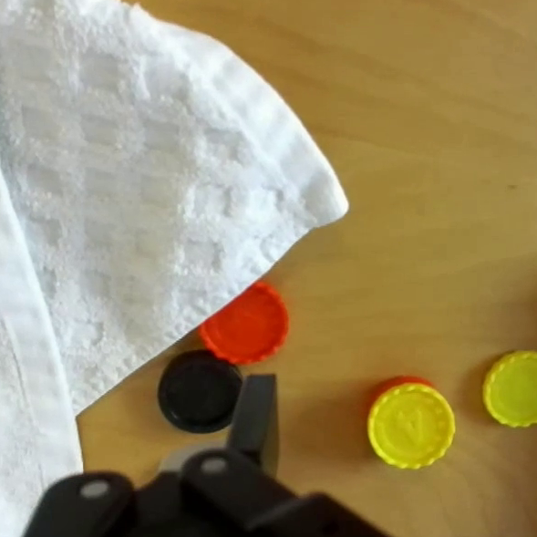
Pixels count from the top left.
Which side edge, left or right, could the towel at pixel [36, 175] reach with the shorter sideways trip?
left
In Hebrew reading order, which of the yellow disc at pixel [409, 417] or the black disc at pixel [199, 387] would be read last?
the black disc
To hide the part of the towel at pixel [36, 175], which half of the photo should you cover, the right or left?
left
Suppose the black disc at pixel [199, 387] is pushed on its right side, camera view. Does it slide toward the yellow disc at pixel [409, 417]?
no
